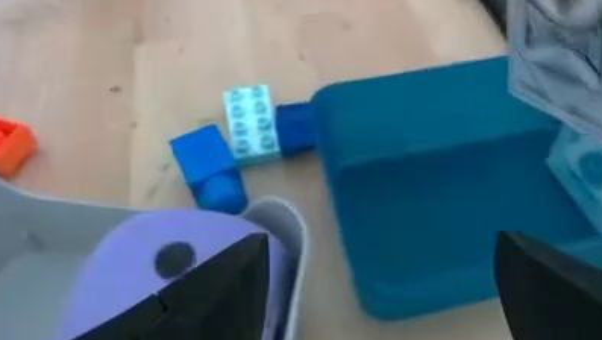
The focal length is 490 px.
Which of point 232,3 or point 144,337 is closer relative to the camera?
point 144,337

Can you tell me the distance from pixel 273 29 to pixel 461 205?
22.3cm

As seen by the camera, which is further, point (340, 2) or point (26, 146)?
point (340, 2)

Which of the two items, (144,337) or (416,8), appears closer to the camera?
(144,337)

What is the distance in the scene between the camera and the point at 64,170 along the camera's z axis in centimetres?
34.2

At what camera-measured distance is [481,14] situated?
1.365ft

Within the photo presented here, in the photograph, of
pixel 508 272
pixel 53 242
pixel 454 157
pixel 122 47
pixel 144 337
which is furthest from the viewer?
pixel 122 47

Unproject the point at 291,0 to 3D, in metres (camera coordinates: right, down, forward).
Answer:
(-0.007, -0.153, 0.443)

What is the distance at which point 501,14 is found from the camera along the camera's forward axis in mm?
393

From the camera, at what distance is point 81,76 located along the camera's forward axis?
0.399m

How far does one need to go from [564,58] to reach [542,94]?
0.022 m

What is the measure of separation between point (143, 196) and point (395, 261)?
0.166 m

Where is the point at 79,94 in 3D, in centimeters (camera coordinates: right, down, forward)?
(-16.9, -5.8, 38.7)

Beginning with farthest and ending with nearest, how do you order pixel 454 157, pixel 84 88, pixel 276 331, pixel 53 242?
pixel 84 88 > pixel 454 157 > pixel 53 242 > pixel 276 331

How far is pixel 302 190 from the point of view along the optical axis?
31.9 cm

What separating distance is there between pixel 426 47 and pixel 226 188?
0.210 metres

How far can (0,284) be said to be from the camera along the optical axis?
0.952ft

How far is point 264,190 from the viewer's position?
0.321m

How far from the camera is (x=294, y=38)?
410 millimetres

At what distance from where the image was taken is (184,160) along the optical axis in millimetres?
299

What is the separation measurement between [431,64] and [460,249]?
6.44 inches

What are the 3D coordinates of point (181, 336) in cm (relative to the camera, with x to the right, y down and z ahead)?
(-1.5, 2.1, 6.3)

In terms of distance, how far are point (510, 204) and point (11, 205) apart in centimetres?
28.4
